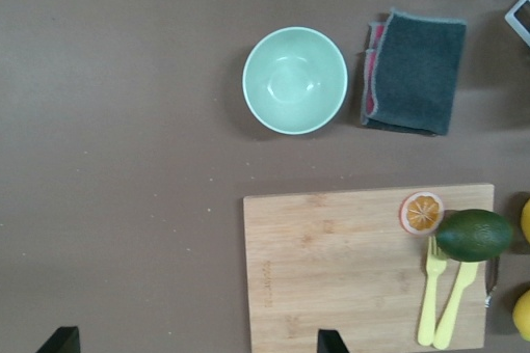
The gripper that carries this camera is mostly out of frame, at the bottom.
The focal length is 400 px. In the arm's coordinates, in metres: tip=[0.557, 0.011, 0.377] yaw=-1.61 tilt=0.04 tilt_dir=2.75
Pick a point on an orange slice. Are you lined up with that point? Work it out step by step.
Orange slice: at (421, 212)
Going straight down, the gripper lands at: (222, 193)
Error right in the picture ≈ 0.260 m
Error up in the picture ≈ -0.026 m
Picture right, in the arm's axes = (cos(yaw), sin(yaw)) = (cos(-1.61), sin(-1.61)) = (-0.039, -0.999)
Picture up, in the arm's axes = (-sin(yaw), cos(yaw)) = (0.999, -0.039)
Move = error right · picture right + error up · picture up = 0.260 · (-0.039, -0.999) + (-0.026) · (0.999, -0.039) = (-0.036, -0.259) m
Goal = tip + move = (0.557, 0.011) + (-0.036, -0.259) = (0.521, -0.248) m
Distance to move = √((-0.036)² + (-0.259)²) = 0.261 m
Lined up (within 0.02 m)? 0.261 ≥ 0.02, so no
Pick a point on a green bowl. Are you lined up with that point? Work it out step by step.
Green bowl: at (294, 74)
Going straight down, the gripper lands at: (222, 193)
Error right in the picture ≈ 0.092 m
Error up in the picture ≈ 0.151 m
Picture right, in the arm's axes = (cos(yaw), sin(yaw)) = (cos(-1.61), sin(-1.61)) = (-0.039, -0.999)
Picture up, in the arm's axes = (-sin(yaw), cos(yaw)) = (0.999, -0.039)
Move = error right · picture right + error up · picture up = 0.092 · (-0.039, -0.999) + 0.151 · (0.999, -0.039) = (0.147, -0.098) m
Goal = tip + move = (0.557, 0.011) + (0.147, -0.098) = (0.704, -0.087) m
Distance to move = √(0.147² + (-0.098)²) = 0.177 m
Lined up (within 0.02 m)? 0.177 ≥ 0.02, so no
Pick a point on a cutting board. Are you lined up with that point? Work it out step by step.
Cutting board: at (334, 261)
Going straight down, the gripper lands at: (222, 193)
Error right in the picture ≈ 0.149 m
Error up in the picture ≈ -0.093 m
Picture right, in the arm's axes = (cos(yaw), sin(yaw)) = (cos(-1.61), sin(-1.61)) = (-0.039, -0.999)
Picture up, in the arm's axes = (-sin(yaw), cos(yaw)) = (0.999, -0.039)
Move = error right · picture right + error up · picture up = 0.149 · (-0.039, -0.999) + (-0.093) · (0.999, -0.039) = (-0.099, -0.145) m
Goal = tip + move = (0.557, 0.011) + (-0.099, -0.145) = (0.458, -0.134) m
Distance to move = √((-0.099)² + (-0.145)²) = 0.176 m
Lined up (within 0.02 m)? 0.176 ≥ 0.02, so no
